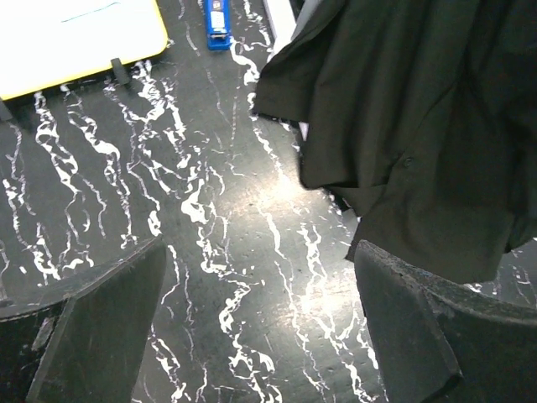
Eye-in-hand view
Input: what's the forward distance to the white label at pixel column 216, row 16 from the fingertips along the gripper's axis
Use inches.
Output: 14.9 in
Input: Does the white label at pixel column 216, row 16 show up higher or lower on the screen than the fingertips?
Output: higher
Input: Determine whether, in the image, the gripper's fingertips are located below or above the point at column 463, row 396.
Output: above
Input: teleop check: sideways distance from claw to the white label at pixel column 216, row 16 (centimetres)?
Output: left 6.0 cm
